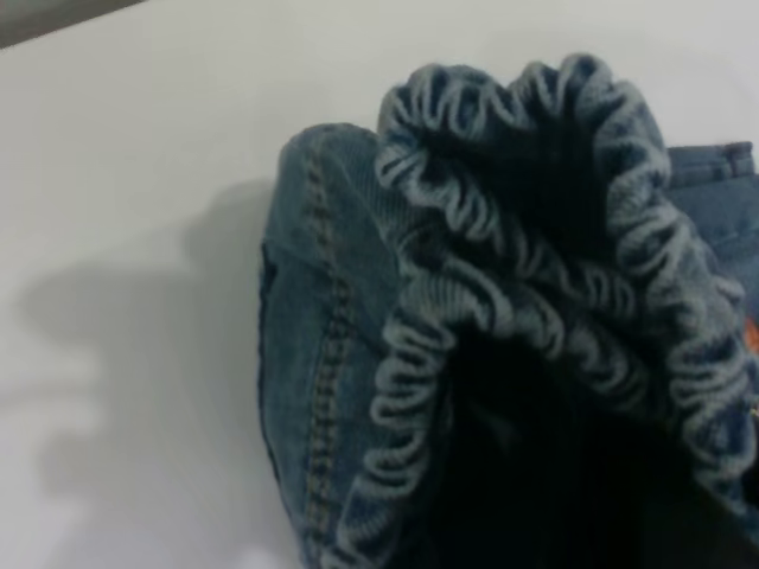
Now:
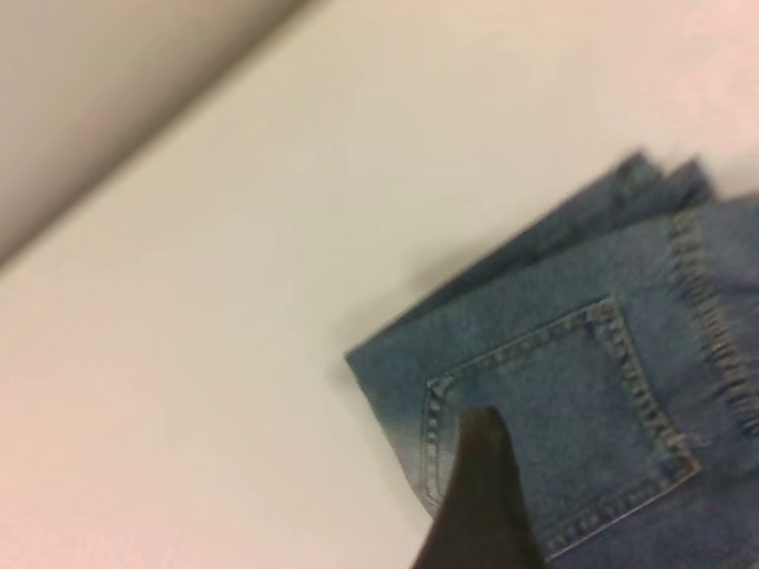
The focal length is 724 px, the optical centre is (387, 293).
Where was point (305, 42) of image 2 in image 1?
out of view
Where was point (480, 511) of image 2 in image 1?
on the gripper
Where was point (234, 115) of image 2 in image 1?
out of view
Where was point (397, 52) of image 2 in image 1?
out of view
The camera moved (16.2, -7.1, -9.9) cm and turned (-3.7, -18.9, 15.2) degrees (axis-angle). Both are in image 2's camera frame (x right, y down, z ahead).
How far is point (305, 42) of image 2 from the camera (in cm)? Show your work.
Same point in image 1: out of view, so can't triangulate
Depth by eye ≈ 38.0 cm
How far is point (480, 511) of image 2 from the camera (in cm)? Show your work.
Same point in image 1: it moves with the camera, so can't triangulate
Depth by eye ≈ 9.3 cm
